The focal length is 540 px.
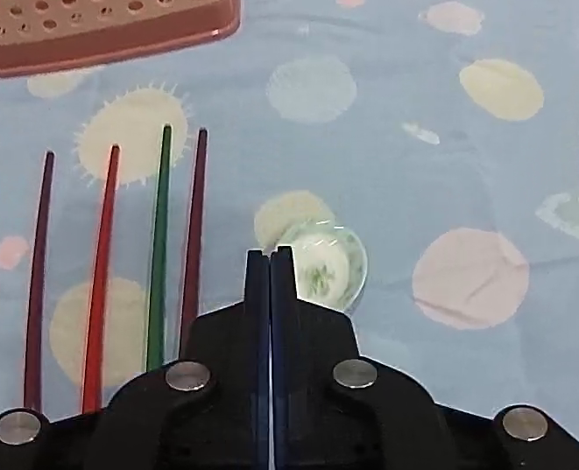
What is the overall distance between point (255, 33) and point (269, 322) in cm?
24.9

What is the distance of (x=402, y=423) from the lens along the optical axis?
73 millimetres

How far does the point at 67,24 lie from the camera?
0.948ft

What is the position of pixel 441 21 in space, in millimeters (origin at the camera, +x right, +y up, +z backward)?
(94, 126, -302)

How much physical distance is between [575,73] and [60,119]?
29.9 centimetres

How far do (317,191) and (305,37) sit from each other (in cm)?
11.1

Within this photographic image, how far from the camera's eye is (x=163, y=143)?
268 millimetres

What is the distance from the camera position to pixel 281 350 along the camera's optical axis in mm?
94

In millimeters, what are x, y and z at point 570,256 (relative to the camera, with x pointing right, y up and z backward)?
(121, -13, -214)

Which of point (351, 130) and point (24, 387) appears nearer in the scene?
point (24, 387)

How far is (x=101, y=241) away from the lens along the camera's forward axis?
0.241 metres

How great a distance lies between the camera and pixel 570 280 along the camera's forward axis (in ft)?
0.682

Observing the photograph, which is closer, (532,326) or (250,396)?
(250,396)

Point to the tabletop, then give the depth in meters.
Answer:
[487, 37], 0.291 meters

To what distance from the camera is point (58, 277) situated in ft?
0.770

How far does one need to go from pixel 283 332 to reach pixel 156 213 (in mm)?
161

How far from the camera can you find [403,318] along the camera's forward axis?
0.210 meters

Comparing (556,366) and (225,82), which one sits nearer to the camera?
(556,366)
